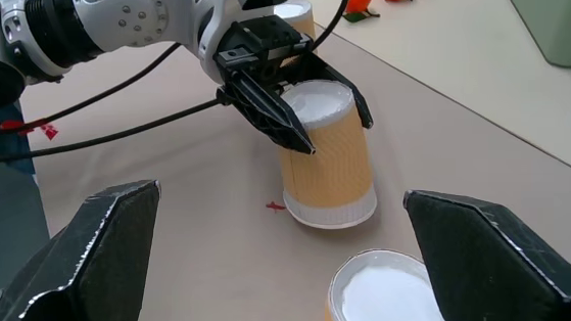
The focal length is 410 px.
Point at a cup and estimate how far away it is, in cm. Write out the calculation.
Pixel: (328, 194)
Edges: (309, 80), (335, 228)
Size in the image = sqrt((335 - 309)^2 + (228 - 80)^2) = 150 px
Real size ≈ 11.1 cm
Depth = focal length * real size / size in the image = 410 * 11.1 / 150 = 30.3 cm
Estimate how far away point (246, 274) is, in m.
0.296
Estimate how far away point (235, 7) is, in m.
0.288
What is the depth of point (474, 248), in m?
0.075
